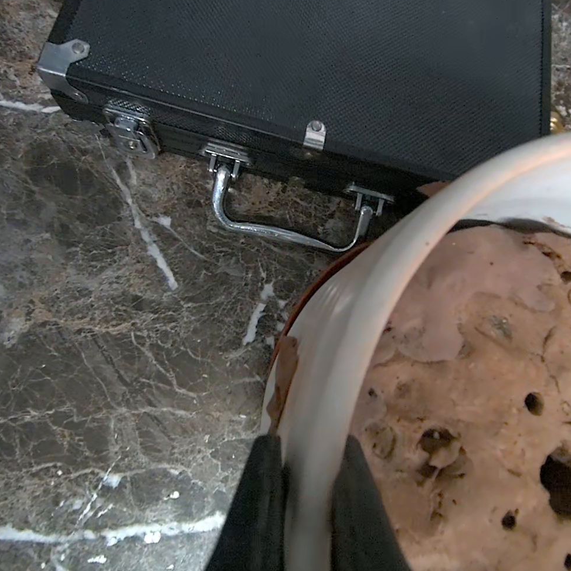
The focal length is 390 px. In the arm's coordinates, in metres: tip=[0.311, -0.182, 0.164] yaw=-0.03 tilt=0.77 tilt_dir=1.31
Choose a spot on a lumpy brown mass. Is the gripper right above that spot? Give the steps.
Lumpy brown mass: at (546, 429)
Spot straight below the gripper: (307, 452)
Error right in the image ≈ 0.076 m
Error up in the image ≈ 0.001 m
Image right, in the arm's axes = (cos(yaw), sin(yaw)) = (cos(-0.03), sin(-0.03)) = (1.000, -0.030)
Image up, in the arm's axes = (-sin(yaw), cos(yaw)) = (0.030, 1.000)
Move = error right · image right + error up · image up = 0.076 · (1.000, -0.030) + 0.001 · (0.030, 1.000) = (0.076, -0.001) m
New position = tip + move = (0.311, -0.182) + (0.076, -0.001) = (0.387, -0.183) m
Length of the move = √(0.076² + (-0.001)²) = 0.076 m
Lined up (within 0.02 m)? 0.076 ≥ 0.02, so no
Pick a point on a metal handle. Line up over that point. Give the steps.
Metal handle: at (268, 231)
Spot straight below the gripper: (307, 452)
Error right in the image ≈ 0.005 m (as if seen from straight overhead; perspective puts the point's pixel left of the landing spot)
Error up in the image ≈ 0.092 m
Image right, in the arm's axes = (cos(yaw), sin(yaw)) = (cos(-0.03), sin(-0.03)) = (1.000, -0.030)
Image up, in the arm's axes = (-sin(yaw), cos(yaw)) = (0.030, 1.000)
Move = error right · image right + error up · image up = 0.005 · (1.000, -0.030) + 0.092 · (0.030, 1.000) = (0.008, 0.092) m
New position = tip + move = (0.311, -0.182) + (0.008, 0.092) = (0.319, -0.090) m
Length of the move = √(0.008² + 0.092²) = 0.092 m
Already lined up (within 0.02 m)? 0.092 ≥ 0.02, so no
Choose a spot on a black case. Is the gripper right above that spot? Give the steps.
Black case: at (256, 12)
Spot straight below the gripper: (307, 452)
Error right in the image ≈ -0.011 m
Error up in the image ≈ 0.202 m
Image right, in the arm's axes = (cos(yaw), sin(yaw)) = (cos(-0.03), sin(-0.03)) = (1.000, -0.030)
Image up, in the arm's axes = (-sin(yaw), cos(yaw)) = (0.030, 1.000)
Move = error right · image right + error up · image up = -0.011 · (1.000, -0.030) + 0.202 · (0.030, 1.000) = (-0.005, 0.202) m
New position = tip + move = (0.311, -0.182) + (-0.005, 0.202) = (0.306, 0.020) m
Length of the move = √((-0.005)² + 0.202²) = 0.202 m
Lined up (within 0.02 m)? 0.202 ≥ 0.02, so no
